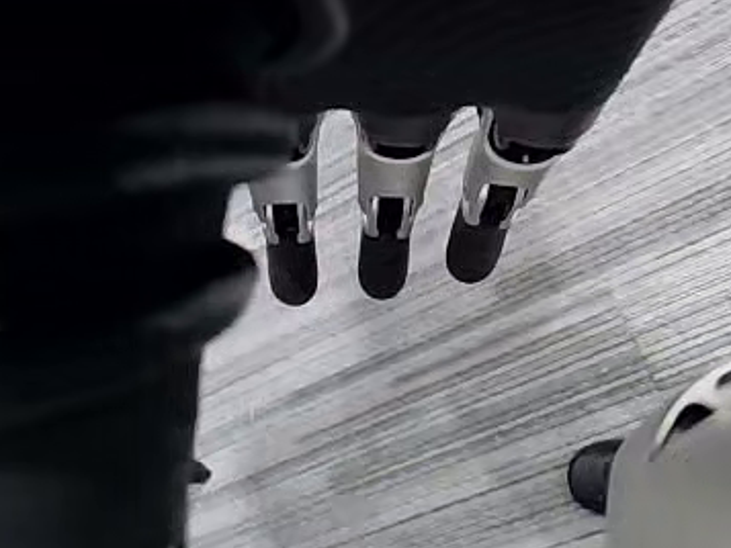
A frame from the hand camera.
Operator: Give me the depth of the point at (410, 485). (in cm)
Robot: approx. 57.2 cm
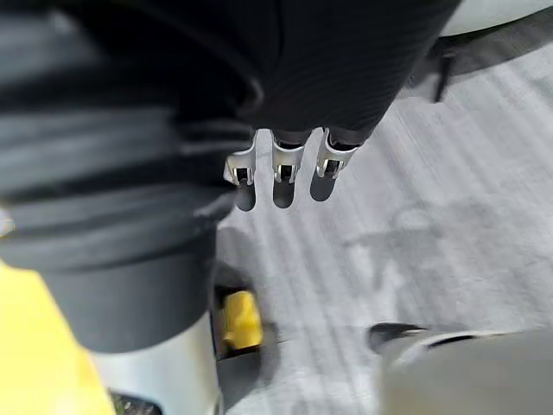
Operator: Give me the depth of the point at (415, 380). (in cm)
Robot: approx. 18.0 cm
